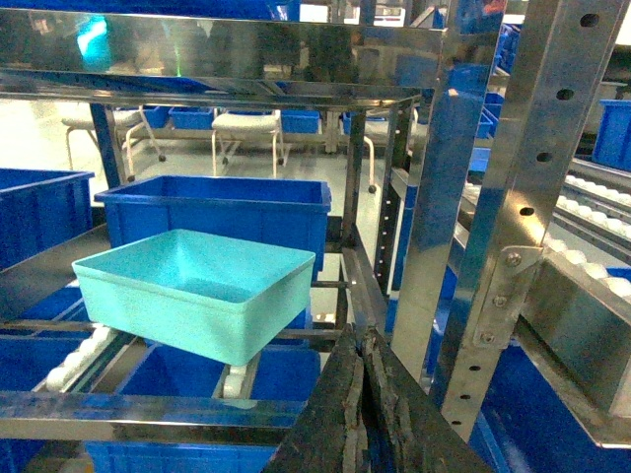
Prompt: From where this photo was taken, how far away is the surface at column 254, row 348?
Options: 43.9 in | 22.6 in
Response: 22.6 in

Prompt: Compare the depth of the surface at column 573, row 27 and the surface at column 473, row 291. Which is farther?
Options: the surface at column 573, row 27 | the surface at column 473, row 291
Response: the surface at column 473, row 291

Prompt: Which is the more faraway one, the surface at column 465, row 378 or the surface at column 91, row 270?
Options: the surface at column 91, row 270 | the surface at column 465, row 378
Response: the surface at column 91, row 270

